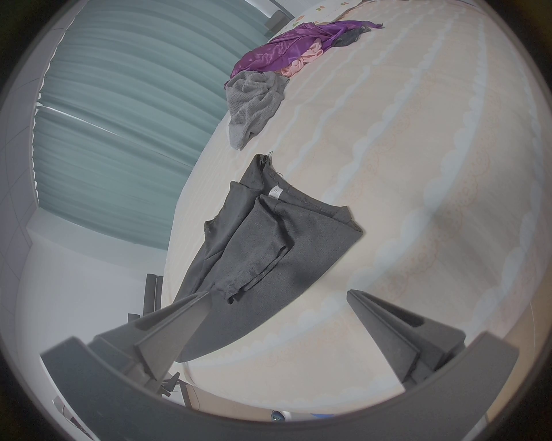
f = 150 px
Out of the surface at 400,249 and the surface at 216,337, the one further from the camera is the surface at 216,337.
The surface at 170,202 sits 65.7 inches from the camera.
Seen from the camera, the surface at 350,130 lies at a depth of 5.5 inches.
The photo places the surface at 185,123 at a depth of 44.6 inches.
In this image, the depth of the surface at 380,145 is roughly 4.4 inches.
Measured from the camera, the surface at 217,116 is 47.4 inches away.
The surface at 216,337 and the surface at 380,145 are 13.6 inches apart.
